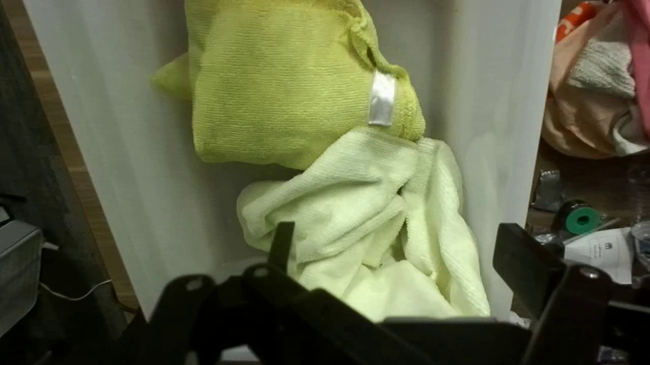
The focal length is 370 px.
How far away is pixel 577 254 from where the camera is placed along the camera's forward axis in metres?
0.612

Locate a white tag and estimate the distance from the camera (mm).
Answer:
[382, 99], 257 mm

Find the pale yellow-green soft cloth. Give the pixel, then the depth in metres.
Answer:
[355,203], 0.275 metres

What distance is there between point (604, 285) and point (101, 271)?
202.1 centimetres

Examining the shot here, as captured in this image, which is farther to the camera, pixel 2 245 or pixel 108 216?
pixel 2 245

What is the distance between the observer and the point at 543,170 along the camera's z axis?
582 mm

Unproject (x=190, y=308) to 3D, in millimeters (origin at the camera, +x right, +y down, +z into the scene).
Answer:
(-35, 32, 97)

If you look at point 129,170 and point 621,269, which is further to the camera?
point 621,269

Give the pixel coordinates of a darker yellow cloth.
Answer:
(284, 85)

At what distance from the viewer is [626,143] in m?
0.461

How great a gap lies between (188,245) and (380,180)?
0.581 feet

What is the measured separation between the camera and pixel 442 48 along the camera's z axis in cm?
27.3

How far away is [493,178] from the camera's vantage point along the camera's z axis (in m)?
0.233

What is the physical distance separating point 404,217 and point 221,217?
17.0 centimetres

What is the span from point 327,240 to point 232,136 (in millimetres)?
101

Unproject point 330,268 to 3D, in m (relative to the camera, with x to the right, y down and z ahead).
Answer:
(0.003, 0.067, 0.294)

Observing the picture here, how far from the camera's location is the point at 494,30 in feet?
0.732

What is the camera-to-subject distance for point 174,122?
299 millimetres

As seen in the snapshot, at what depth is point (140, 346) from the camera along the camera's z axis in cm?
8.4

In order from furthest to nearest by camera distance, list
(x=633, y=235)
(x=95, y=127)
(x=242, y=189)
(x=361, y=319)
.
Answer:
1. (x=633, y=235)
2. (x=242, y=189)
3. (x=95, y=127)
4. (x=361, y=319)
